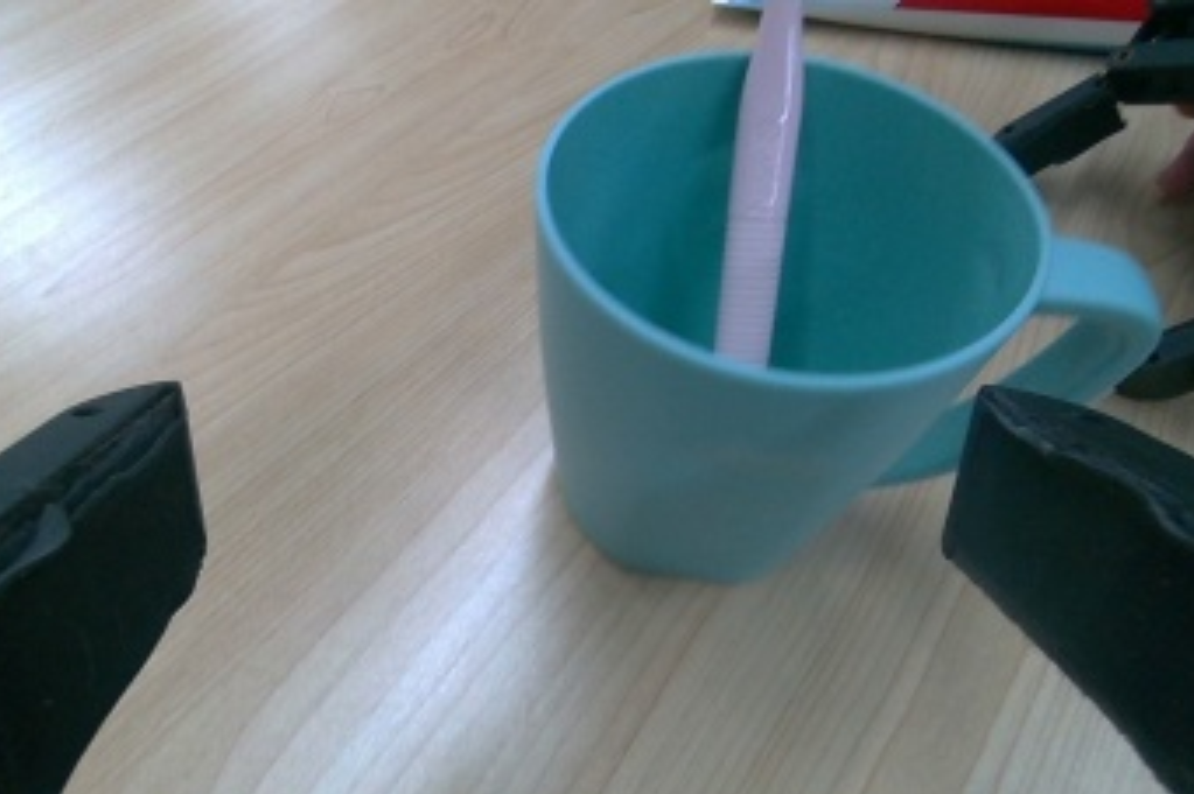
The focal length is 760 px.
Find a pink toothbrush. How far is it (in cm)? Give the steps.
Position in the image: (768, 113)
Endpoints: (734, 178), (790, 184)
Apparent size = √((790 - 734)² + (184 - 178)²) = 56 px
Actual size ≈ 1.1 cm
Depth = focal length × actual size / apparent size = 760 × 1.1 / 56 = 14.9 cm
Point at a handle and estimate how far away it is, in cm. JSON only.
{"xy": [1101, 288], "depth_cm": 13.4}
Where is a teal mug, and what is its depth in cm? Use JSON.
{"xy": [719, 452], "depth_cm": 13.0}
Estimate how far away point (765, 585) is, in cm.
19.7
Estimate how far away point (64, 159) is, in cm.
29.5
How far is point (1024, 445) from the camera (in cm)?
7.3
